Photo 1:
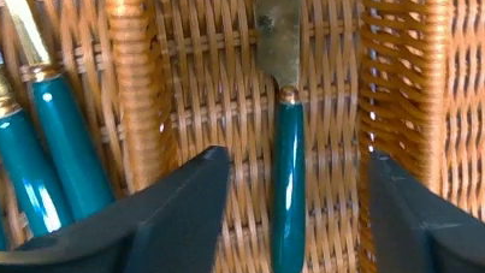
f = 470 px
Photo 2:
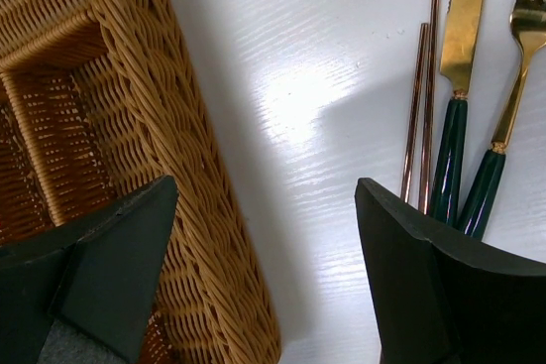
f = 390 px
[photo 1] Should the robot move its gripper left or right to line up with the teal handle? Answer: left
